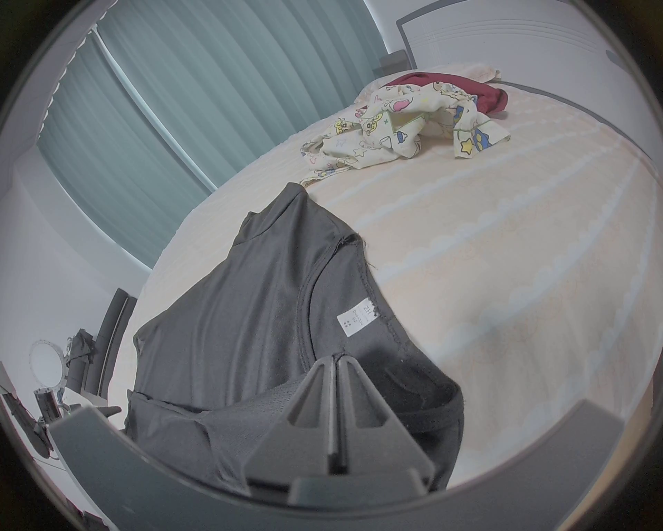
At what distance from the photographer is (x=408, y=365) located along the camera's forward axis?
0.11 m

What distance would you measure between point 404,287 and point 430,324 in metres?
0.04

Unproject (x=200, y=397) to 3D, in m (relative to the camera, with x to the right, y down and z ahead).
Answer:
(-0.159, 0.160, 0.156)

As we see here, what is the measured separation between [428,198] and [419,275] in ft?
0.34

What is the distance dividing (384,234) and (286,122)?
148.3 cm

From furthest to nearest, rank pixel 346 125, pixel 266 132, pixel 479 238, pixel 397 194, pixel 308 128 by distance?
pixel 266 132, pixel 308 128, pixel 346 125, pixel 397 194, pixel 479 238

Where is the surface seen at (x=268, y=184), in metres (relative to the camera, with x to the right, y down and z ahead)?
(-0.187, -0.243, 0.490)

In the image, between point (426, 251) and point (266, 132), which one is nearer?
point (426, 251)

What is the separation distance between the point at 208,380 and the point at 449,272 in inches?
11.07

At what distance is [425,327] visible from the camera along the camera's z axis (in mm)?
119

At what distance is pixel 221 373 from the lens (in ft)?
0.54

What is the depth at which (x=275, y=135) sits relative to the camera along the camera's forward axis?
1185 millimetres

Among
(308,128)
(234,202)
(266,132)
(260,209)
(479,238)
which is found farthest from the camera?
(266,132)

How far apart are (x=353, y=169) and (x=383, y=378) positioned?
1.046ft

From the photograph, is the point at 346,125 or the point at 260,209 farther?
the point at 260,209

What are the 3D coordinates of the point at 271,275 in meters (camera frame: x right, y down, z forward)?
(-0.075, 0.012, 0.220)

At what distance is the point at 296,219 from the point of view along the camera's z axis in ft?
0.79

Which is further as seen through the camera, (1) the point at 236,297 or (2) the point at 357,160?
(2) the point at 357,160

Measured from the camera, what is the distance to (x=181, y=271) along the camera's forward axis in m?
0.44

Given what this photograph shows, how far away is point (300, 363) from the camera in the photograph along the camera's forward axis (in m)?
0.14

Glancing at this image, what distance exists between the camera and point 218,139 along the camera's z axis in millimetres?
1087

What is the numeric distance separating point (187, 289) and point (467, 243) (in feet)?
1.66

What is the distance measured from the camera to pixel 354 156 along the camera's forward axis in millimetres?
279
